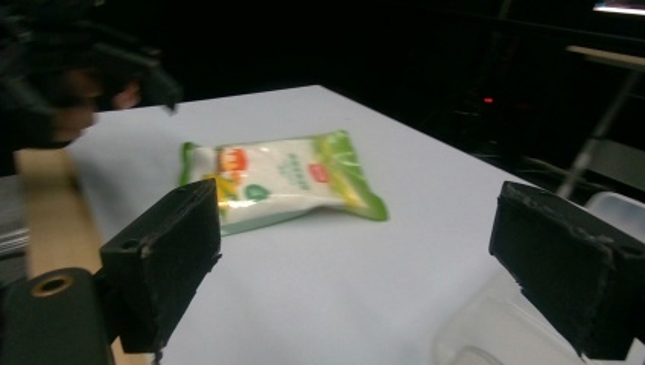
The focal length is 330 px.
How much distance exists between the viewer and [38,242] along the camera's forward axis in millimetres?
300

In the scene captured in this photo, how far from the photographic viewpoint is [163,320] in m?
0.066

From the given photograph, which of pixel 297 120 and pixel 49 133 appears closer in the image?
pixel 49 133

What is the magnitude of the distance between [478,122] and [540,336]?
2063mm

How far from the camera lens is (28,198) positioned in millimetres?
355

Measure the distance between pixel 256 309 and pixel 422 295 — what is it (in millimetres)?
138

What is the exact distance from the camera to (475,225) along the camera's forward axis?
37.5cm

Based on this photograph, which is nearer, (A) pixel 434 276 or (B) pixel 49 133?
(B) pixel 49 133

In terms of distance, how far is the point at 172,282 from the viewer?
0.069 metres

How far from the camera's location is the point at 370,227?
35.2cm

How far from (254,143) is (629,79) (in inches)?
63.74

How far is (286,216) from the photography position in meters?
0.339

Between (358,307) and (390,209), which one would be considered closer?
(358,307)

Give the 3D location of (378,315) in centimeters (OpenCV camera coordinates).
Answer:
(4.4, 10.5, 25.9)

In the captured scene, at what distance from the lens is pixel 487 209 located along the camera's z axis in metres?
0.406

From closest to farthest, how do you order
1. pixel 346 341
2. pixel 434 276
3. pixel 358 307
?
pixel 346 341, pixel 358 307, pixel 434 276

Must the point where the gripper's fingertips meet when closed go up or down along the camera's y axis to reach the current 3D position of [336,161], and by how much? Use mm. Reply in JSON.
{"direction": "up", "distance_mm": 32}

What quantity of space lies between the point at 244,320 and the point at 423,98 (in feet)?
6.520

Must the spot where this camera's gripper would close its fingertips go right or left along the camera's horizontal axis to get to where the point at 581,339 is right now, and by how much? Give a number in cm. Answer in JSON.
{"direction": "right", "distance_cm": 4.5}

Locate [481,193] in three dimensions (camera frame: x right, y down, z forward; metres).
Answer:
(0.211, 0.016, 0.435)

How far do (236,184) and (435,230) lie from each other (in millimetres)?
217

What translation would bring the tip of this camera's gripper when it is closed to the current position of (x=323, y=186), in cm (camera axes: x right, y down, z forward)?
(-0.7, -0.2, 26.2)

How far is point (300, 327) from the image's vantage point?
24.3cm

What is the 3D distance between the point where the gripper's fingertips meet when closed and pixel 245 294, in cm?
18.6

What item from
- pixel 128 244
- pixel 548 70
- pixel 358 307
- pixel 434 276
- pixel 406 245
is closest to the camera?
pixel 128 244

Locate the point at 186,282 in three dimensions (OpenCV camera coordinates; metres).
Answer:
(-0.031, 0.023, 0.074)

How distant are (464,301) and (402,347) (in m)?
0.078
